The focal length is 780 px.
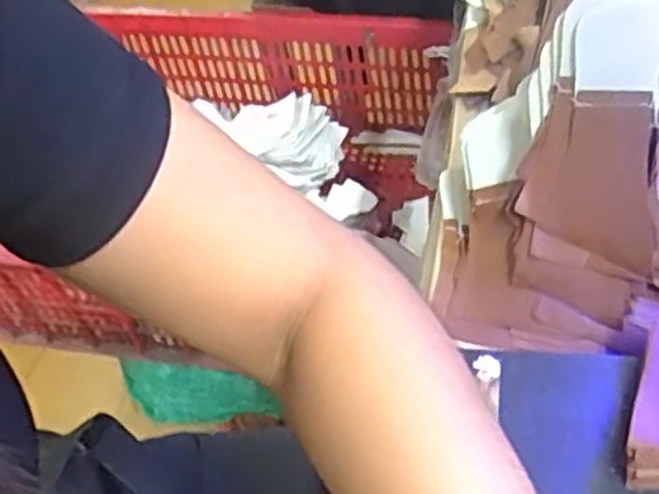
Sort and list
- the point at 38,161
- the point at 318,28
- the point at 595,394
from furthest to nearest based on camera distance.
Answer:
the point at 318,28 → the point at 595,394 → the point at 38,161

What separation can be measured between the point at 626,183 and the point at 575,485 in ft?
0.52

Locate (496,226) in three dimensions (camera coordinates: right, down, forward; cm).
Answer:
(10.1, -1.3, 46.1)

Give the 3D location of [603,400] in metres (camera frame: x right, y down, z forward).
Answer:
(0.136, 0.077, 0.377)

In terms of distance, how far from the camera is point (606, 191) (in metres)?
0.41

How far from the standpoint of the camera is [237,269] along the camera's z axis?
0.28 metres

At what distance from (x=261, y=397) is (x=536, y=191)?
561mm

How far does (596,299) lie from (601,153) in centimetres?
8.1

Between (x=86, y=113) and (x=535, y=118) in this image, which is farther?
(x=535, y=118)

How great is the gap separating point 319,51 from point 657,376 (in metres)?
0.75

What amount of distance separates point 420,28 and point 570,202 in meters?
0.57

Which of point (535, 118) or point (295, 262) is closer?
point (295, 262)

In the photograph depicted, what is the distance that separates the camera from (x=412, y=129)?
3.508ft

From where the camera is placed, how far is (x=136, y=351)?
903 millimetres

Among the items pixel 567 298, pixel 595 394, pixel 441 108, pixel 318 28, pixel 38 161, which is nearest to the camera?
pixel 38 161

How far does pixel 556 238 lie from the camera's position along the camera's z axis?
428 mm

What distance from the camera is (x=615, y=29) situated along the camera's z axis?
1.414ft

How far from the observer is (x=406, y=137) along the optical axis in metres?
1.05

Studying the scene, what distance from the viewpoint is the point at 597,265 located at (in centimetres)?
41.8

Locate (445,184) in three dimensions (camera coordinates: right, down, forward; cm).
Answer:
(7.7, -4.2, 51.0)

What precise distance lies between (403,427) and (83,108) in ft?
0.47

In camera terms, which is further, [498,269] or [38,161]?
[498,269]

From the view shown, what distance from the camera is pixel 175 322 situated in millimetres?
297
